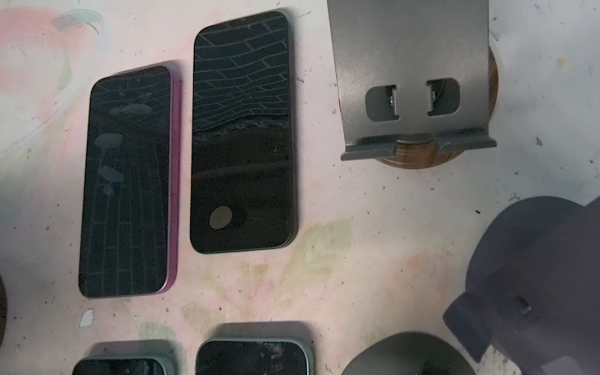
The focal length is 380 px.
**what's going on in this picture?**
several dark-screened phones lie on a pale, speckled surface with faint colored smudges, next to a grey metal stand and some other dark grey objects.

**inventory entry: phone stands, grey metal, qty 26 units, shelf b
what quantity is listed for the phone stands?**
26 units

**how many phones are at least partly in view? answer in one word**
four

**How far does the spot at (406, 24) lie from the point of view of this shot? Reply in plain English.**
That's 16 cm.

